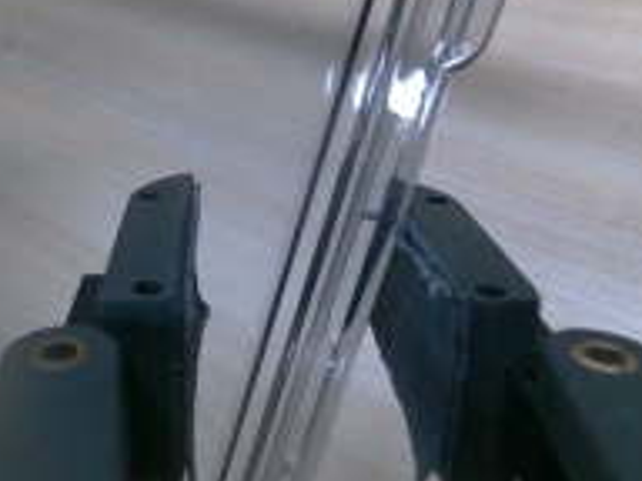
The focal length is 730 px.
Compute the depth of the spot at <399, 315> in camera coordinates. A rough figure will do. 9 centimetres
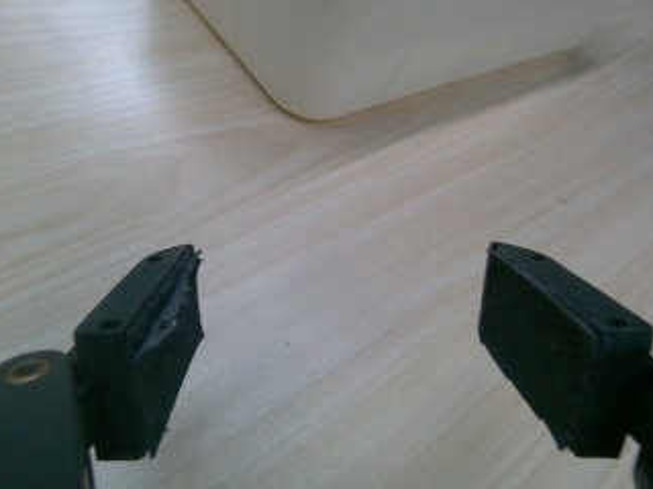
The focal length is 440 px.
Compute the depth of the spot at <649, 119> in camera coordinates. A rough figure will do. 32 centimetres
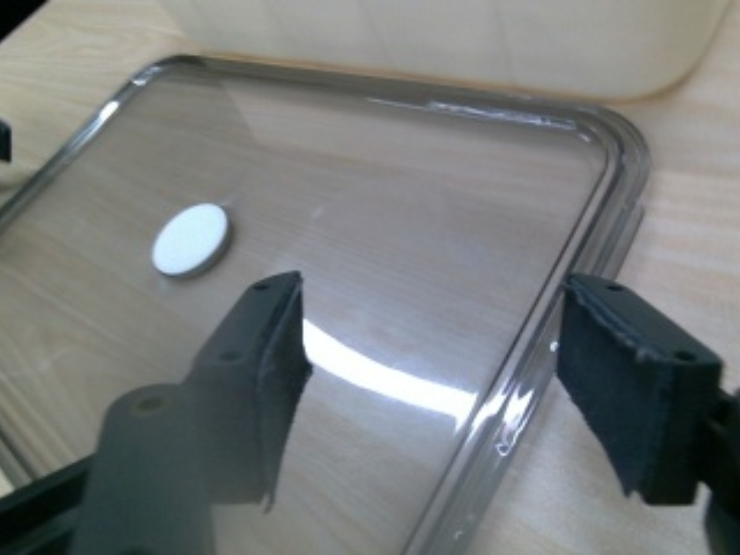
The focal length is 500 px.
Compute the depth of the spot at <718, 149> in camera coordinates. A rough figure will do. 15 centimetres
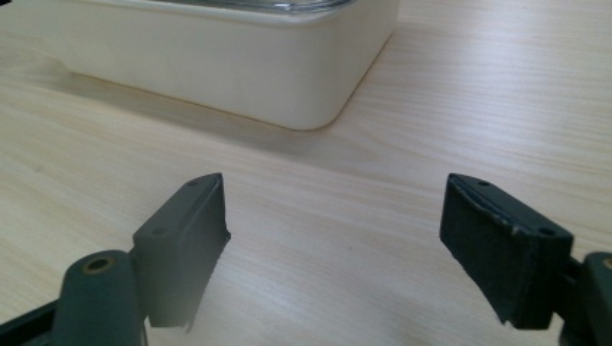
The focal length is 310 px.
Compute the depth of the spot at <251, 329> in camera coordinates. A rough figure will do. 13 centimetres
